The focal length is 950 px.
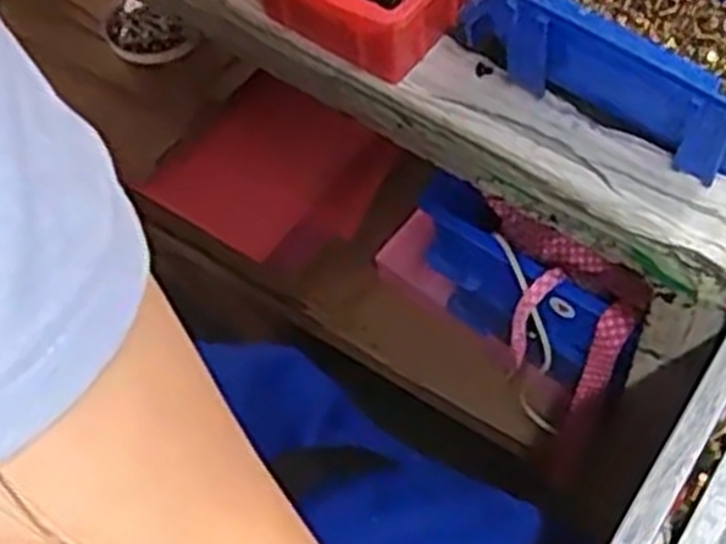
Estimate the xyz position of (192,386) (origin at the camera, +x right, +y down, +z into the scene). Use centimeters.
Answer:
(-4.1, 2.8, 25.5)

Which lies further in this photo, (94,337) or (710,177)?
(710,177)

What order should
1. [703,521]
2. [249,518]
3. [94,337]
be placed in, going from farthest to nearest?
[703,521] > [249,518] > [94,337]

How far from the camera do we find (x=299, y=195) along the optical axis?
2.958ft

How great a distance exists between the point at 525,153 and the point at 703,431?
15.6 cm

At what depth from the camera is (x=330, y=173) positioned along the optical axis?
906 millimetres

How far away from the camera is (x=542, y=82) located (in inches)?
18.46

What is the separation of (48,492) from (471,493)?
0.384m

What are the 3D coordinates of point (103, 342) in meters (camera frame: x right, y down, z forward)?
(-0.055, 0.015, 0.226)

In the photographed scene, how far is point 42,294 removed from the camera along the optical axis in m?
0.216

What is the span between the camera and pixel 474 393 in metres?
0.787

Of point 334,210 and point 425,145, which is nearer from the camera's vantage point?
point 425,145

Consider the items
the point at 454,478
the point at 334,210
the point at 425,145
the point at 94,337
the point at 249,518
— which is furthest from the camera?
the point at 334,210

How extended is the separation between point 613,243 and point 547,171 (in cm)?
4.9

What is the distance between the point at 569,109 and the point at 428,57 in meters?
0.079

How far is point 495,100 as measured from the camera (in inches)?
18.81

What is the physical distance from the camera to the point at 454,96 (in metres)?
0.479

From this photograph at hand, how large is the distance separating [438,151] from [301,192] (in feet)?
1.386

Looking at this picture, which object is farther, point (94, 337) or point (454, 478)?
point (454, 478)

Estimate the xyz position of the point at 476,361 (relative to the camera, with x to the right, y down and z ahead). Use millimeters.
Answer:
(95, 75, 792)

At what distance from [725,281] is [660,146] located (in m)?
0.079

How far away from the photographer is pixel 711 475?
1.312 ft

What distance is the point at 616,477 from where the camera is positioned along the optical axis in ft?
2.346
